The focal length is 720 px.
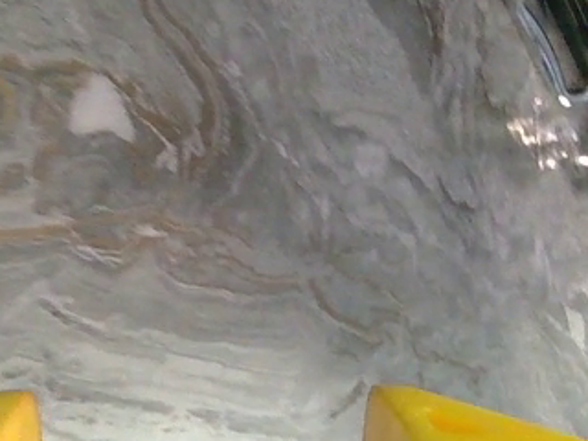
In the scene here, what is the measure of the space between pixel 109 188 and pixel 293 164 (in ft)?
0.268

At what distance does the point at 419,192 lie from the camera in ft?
1.071

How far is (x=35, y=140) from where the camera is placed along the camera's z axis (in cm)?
17.5

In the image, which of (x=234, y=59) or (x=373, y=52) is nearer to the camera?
(x=234, y=59)

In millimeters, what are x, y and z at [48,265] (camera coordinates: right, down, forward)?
(-62, 12, 178)

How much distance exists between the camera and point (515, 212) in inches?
15.96

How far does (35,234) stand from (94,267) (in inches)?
0.81

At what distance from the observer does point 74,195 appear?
184 mm

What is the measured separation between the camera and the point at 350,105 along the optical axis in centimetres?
28.6

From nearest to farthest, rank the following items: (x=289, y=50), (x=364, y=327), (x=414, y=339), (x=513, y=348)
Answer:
(x=289, y=50), (x=364, y=327), (x=414, y=339), (x=513, y=348)

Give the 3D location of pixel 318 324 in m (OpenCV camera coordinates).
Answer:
(0.008, 0.037, 0.267)

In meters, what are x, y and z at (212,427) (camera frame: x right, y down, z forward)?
(-0.025, 0.062, 0.223)

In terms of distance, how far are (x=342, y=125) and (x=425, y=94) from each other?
0.222ft

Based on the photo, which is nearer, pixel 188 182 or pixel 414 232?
pixel 188 182

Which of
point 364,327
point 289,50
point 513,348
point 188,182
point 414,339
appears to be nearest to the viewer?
point 188,182

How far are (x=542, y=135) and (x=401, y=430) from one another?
1.276 feet

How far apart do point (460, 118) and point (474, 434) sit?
0.294 metres

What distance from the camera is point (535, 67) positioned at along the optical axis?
434mm

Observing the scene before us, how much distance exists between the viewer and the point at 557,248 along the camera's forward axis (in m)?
0.450

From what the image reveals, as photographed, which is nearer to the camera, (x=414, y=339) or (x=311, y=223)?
(x=311, y=223)

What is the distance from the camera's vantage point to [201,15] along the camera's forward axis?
223 mm

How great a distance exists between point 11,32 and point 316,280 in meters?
0.142

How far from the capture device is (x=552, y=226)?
44.4cm
